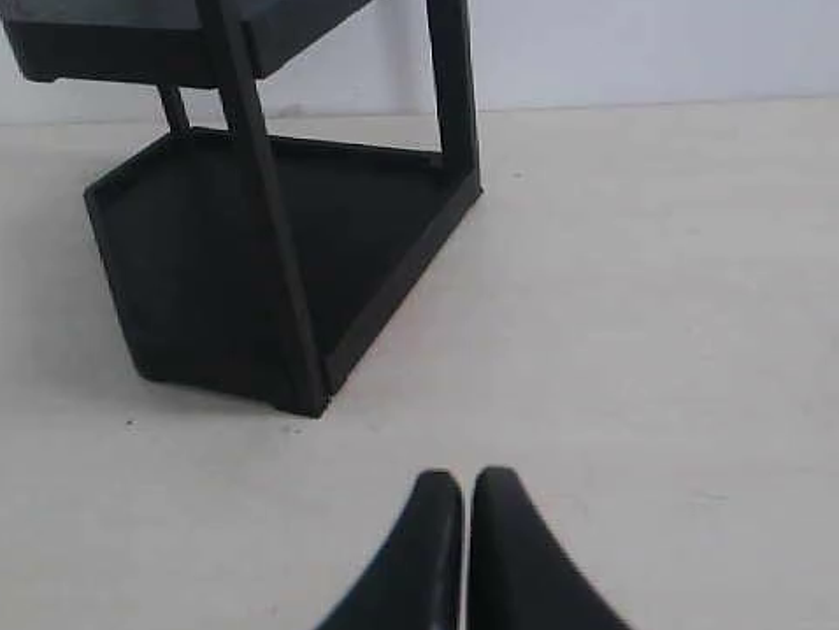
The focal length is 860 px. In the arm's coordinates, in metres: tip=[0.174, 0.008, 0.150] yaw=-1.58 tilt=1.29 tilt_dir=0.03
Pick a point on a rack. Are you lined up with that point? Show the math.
Rack: pixel (250, 181)
Where the gripper would land if lowered vertically: below the picture
Error right in the picture ≈ -0.093 m
Error up in the picture ≈ 0.225 m
Picture right, in the arm's axes = (cos(yaw), sin(yaw)) = (cos(-1.58), sin(-1.58)) = (-0.009, -1.000)
Picture up, in the arm's axes = (-sin(yaw), cos(yaw)) = (1.000, -0.009)
Move = error right × picture right + error up × picture up = -0.093 × (-0.009, -1.000) + 0.225 × (1.000, -0.009) = (0.226, 0.091) m
Target = tip + move = (0.174, 0.008) + (0.226, 0.091) = (0.400, 0.099) m
Distance to move = √(0.226² + 0.091²) = 0.244 m
Lined up (within 0.02 m)? 0.244 ≥ 0.02, so no
